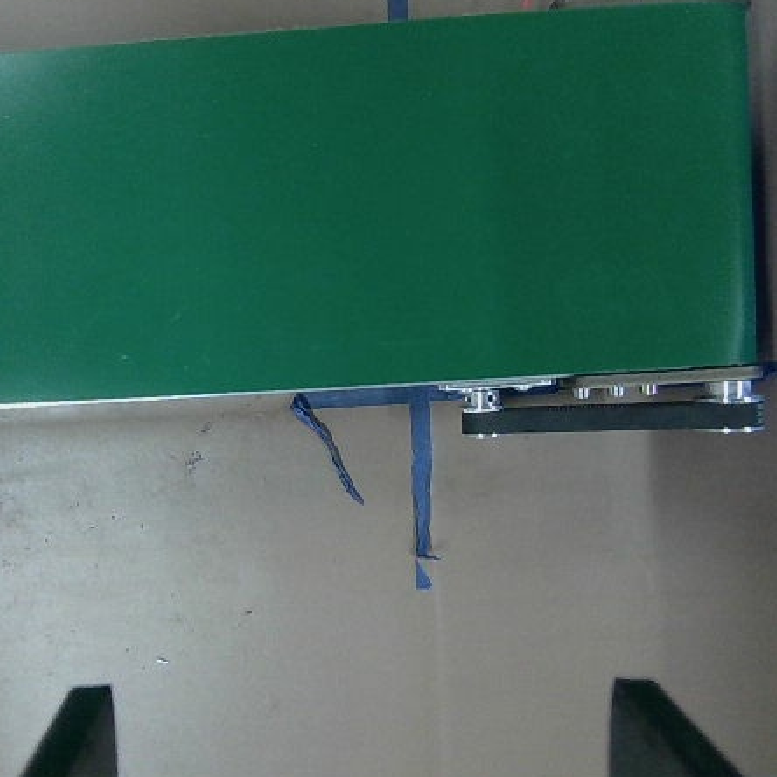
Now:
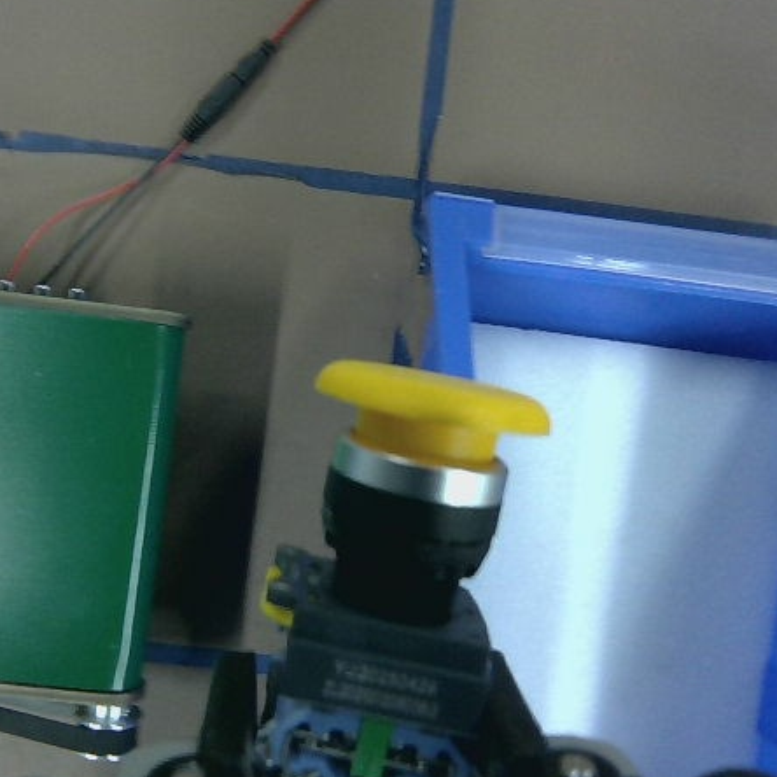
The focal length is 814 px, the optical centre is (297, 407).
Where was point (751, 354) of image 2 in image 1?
out of view
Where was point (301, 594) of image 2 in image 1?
moved
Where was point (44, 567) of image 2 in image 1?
[656, 259]
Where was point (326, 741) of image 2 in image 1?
moved
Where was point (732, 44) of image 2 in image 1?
out of view
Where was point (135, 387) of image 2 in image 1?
[715, 70]
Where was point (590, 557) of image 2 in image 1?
out of view
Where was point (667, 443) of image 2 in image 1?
out of view
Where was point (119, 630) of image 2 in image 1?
[738, 304]
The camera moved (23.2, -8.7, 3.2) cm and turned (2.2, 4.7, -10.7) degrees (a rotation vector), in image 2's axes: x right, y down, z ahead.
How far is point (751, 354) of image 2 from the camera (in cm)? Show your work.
Same point in image 1: out of view, so can't triangulate
Depth by eye ≈ 36.9 cm
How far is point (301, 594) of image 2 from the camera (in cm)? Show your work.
Same point in image 1: it moved, so can't triangulate
Depth by eye ≈ 13.7 cm
